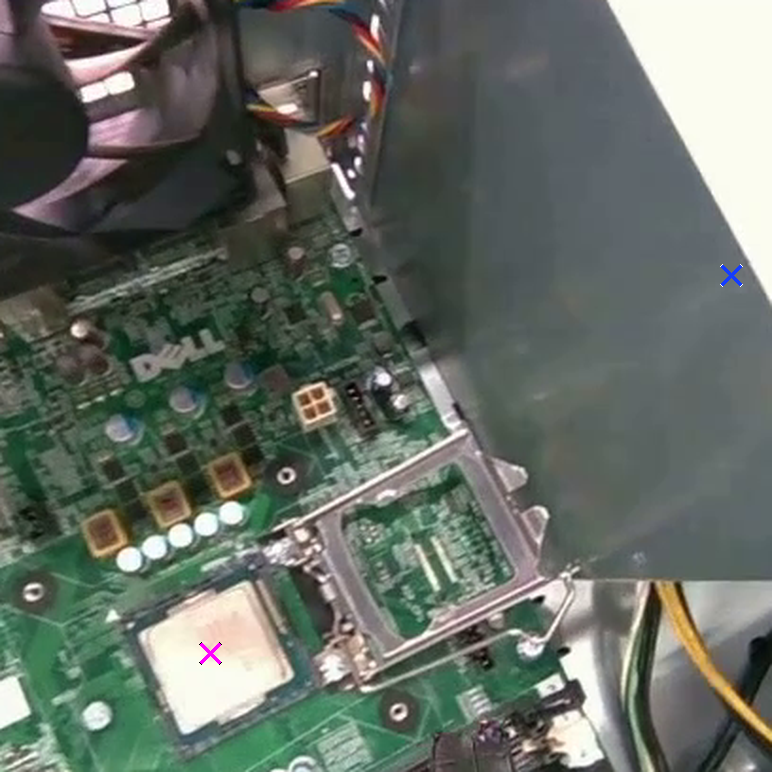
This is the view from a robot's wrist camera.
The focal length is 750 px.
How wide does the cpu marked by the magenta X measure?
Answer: About 0.033 m
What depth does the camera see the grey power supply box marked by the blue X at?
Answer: About 0.098 m
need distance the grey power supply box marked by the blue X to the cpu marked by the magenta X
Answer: About 0.165 m
